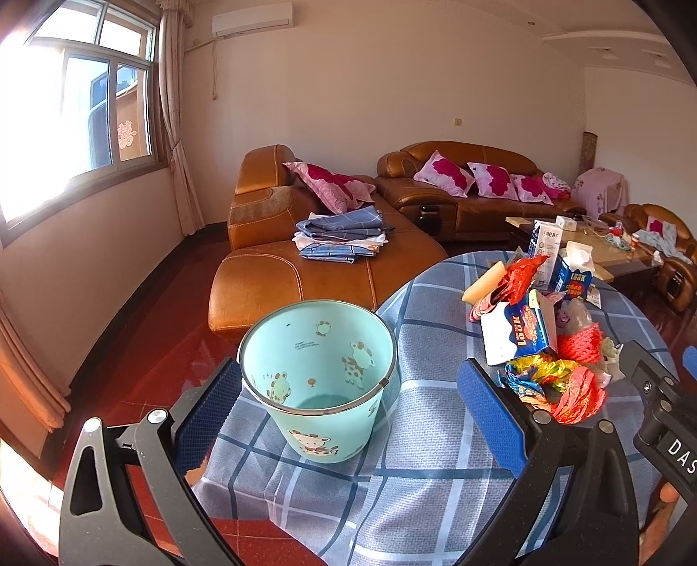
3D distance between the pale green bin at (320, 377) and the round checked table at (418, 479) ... 0.33 m
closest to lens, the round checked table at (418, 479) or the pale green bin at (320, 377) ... the round checked table
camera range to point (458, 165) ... 2.27 m
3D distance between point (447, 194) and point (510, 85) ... 2.11 m
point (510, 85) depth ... 2.10 m
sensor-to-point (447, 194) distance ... 1.87 m
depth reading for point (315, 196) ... 1.52 m
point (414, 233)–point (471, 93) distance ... 2.35 m
